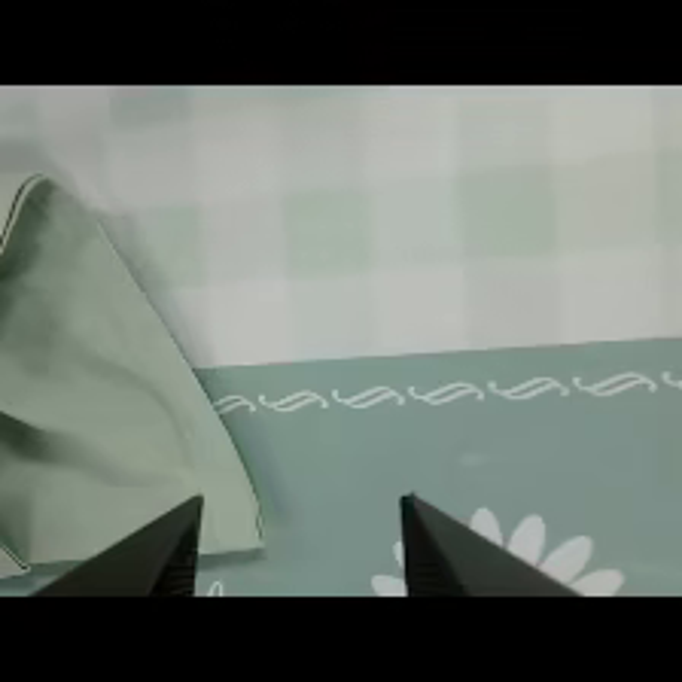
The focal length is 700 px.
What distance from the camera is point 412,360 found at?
320 millimetres

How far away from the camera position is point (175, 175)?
33.5 cm

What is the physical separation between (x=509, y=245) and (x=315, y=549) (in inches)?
6.61

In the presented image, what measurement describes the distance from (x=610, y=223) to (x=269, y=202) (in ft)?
0.494

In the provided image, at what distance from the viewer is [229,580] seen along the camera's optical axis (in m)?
0.345

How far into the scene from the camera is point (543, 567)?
0.317 m

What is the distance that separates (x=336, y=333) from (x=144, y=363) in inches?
3.80

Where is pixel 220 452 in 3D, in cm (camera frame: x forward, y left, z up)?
(33.9, 3.7, -3.5)

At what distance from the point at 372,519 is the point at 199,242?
0.156 metres

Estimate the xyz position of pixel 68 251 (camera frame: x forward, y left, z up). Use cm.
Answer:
(34.8, 11.4, 6.4)

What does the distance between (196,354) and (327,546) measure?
0.112 m

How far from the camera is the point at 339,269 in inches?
12.72

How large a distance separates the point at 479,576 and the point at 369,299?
196mm

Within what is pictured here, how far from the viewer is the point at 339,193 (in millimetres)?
321

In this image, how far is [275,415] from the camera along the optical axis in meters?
0.334

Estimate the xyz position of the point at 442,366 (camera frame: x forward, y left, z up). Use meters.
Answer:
(0.317, -0.067, 0.006)

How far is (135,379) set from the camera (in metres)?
0.346

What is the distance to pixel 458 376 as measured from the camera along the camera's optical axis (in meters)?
0.316
